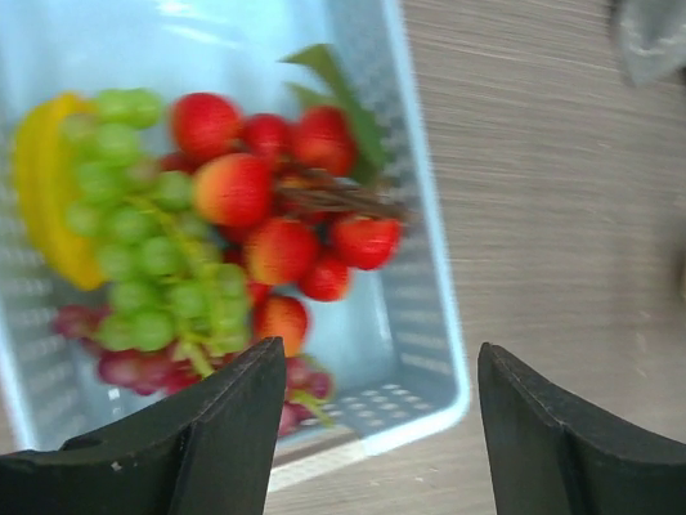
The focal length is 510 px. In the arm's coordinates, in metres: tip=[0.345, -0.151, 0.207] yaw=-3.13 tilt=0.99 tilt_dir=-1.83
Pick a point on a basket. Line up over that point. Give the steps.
Basket: pixel (207, 40)
Going straight down, the gripper lands at: (272, 333)
Offset right in the picture ~ -0.045 m
Offset up in the picture ~ 0.180 m
Picture right, in the arm's axes = (cos(yaw), sin(yaw)) = (cos(-3.13), sin(-3.13)) = (-1.000, -0.012)
Picture up, in the arm's axes = (-sin(yaw), cos(yaw)) = (0.012, -1.000)
Move = offset right * picture right + offset up * picture up = -0.045 * (-1.000, -0.012) + 0.180 * (0.012, -1.000) = (0.047, -0.179) m
New position = tip + move = (0.345, -0.151) + (0.047, -0.179) = (0.392, -0.330) m
Distance to move = sqrt(0.047**2 + (-0.179)**2) = 0.185 m
Lined up to begin with (within 0.02 m)? 0.185 >= 0.02, so no
